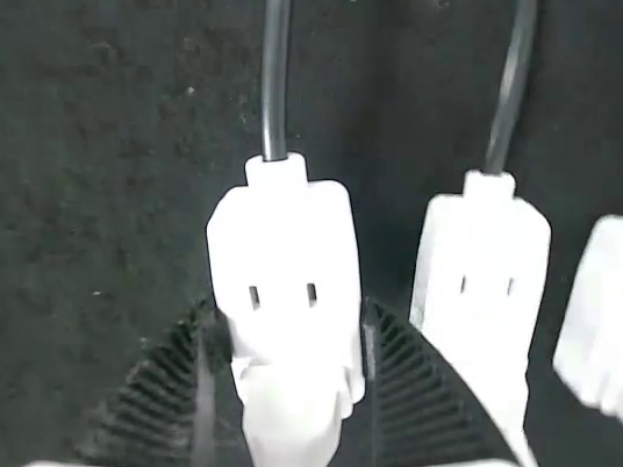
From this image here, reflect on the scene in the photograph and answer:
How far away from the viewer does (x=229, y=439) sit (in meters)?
0.170

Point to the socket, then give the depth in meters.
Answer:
[281,251], 0.114 meters

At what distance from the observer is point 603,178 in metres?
0.144

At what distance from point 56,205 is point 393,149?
93 mm

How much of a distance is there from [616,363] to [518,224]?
0.178 feet

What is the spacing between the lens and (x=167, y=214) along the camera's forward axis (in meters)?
0.147

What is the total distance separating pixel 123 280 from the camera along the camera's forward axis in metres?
0.154

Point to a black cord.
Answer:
(274,66)

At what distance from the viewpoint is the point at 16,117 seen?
14.0cm

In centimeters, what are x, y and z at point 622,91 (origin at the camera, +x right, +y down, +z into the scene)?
(8.1, -3.7, 13.8)

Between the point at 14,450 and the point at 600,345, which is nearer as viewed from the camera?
the point at 600,345

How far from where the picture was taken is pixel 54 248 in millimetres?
151

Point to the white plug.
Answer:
[292,421]

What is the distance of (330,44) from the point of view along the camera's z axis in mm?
131

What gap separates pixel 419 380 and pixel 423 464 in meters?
0.021

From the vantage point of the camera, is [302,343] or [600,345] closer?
[302,343]

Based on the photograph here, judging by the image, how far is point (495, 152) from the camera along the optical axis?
0.449 feet

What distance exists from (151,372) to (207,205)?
0.056 meters

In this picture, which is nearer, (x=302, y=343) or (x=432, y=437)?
(x=432, y=437)

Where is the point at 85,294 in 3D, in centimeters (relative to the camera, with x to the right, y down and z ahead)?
(-6.6, 1.8, 15.6)
